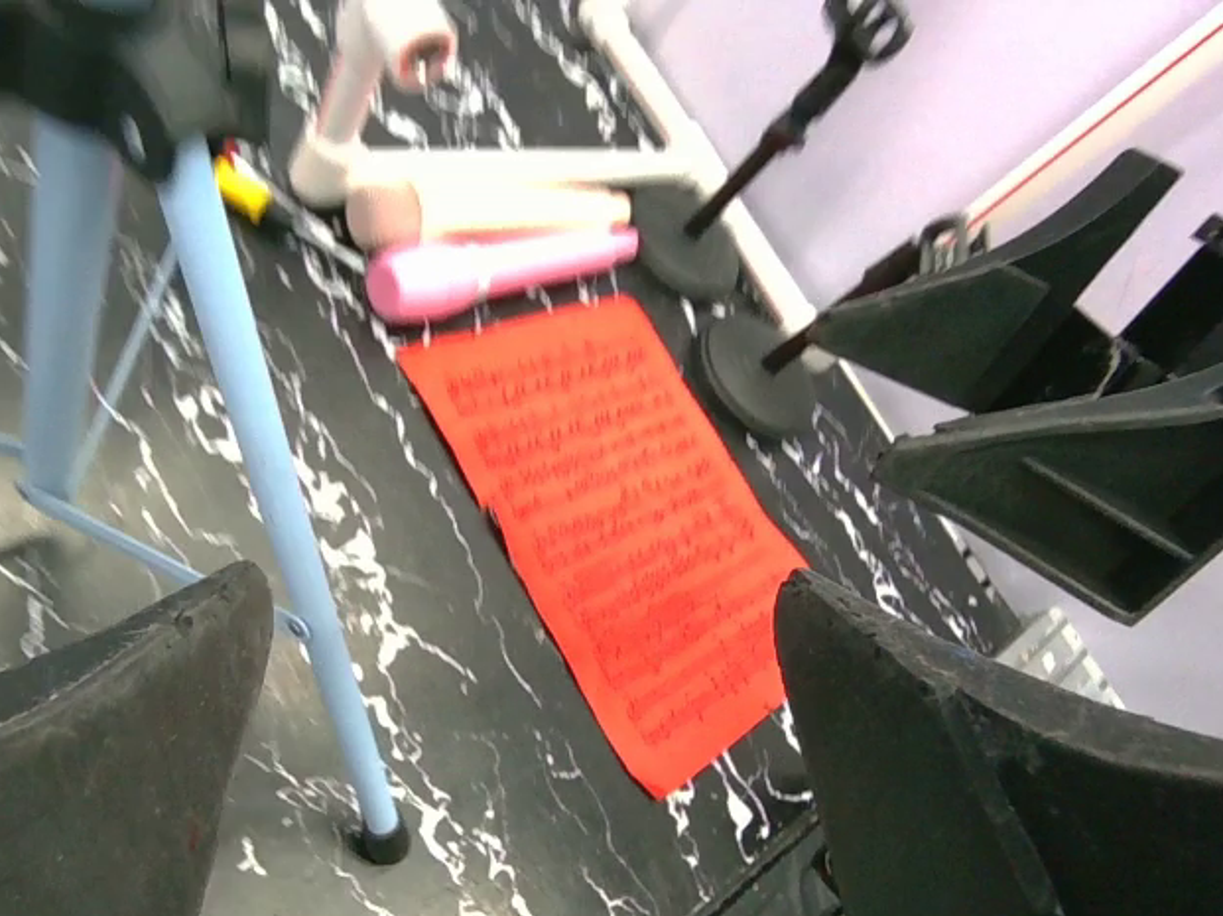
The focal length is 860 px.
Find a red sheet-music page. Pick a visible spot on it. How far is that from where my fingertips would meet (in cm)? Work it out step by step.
Where the fingertips would meet: at (520, 582), depth: about 14.9 cm
Red sheet-music page: at (650, 552), depth: about 53.5 cm
Forward = object depth - fingertip depth = 53.5 - 14.9 = 38.6 cm
Right of the fingertips: about 7.6 cm
Down from the fingertips: about 2.7 cm
Straight-line distance = sqrt(forward^2 + right^2 + down^2) = sqrt(38.6^2 + 7.6^2 + 2.7^2) = 39.4 cm
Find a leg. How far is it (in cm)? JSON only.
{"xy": [192, 205], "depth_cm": 18.7}
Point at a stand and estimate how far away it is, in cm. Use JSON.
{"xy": [111, 64], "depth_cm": 16.7}
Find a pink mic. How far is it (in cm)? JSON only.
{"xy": [430, 280], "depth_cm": 49.7}
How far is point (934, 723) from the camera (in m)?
0.090
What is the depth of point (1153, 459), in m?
0.216
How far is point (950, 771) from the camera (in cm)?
8.7
